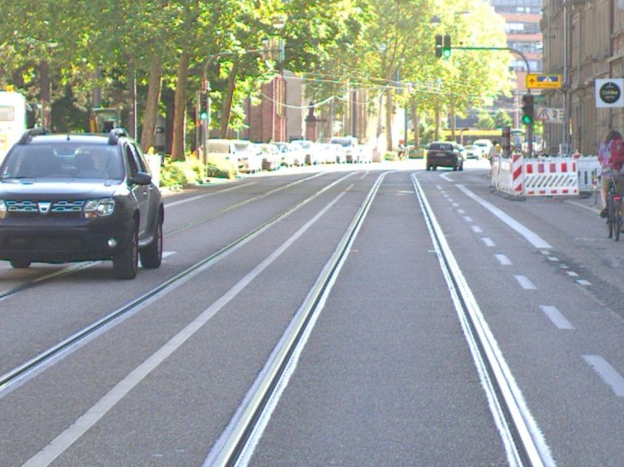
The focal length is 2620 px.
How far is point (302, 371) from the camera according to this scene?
695 inches

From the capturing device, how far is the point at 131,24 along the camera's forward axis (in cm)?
7571

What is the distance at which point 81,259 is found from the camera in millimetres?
28624

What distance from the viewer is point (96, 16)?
79.1 m

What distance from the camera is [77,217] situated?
2842cm

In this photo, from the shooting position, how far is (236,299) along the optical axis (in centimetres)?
2429

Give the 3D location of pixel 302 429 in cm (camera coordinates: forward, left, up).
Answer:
(1386, 5, -103)

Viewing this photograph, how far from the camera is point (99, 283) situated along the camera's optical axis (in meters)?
26.8

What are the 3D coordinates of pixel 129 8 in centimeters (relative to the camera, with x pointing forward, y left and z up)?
(7709, 533, 657)

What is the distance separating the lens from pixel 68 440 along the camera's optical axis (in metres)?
13.0

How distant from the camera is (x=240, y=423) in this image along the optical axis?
14128 millimetres
